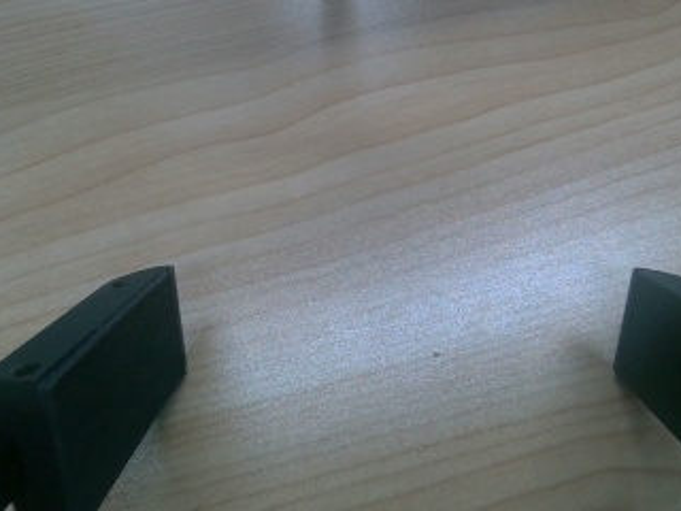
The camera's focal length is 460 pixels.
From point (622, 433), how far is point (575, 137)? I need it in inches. 3 in
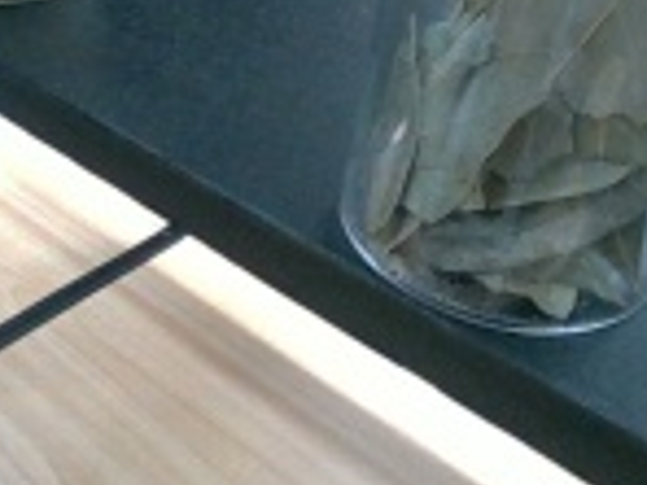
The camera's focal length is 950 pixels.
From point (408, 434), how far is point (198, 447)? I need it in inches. 4 in
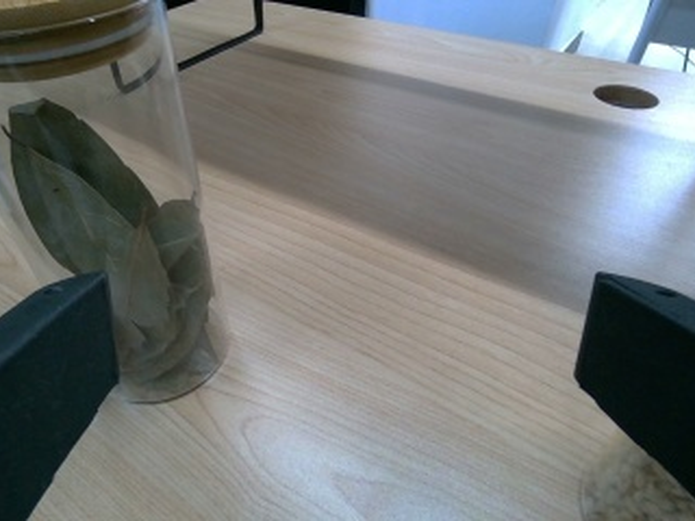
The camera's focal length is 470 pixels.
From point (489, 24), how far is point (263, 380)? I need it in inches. 70 in
